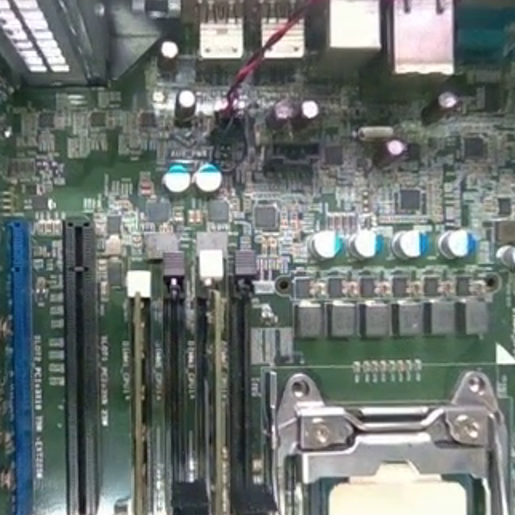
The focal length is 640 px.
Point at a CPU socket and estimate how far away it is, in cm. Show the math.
Pixel: (389, 493)
Endpoints: (275, 483), (509, 483)
Span in the image = 509 − 275 = 234 px
Physical span ≈ 7.2 cm
Depth = focal length × physical span ÷ span in the image = 640 × 7.2 ÷ 234 = 19.7 cm
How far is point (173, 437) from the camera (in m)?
0.196
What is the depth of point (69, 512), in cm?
19.0
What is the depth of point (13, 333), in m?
0.188
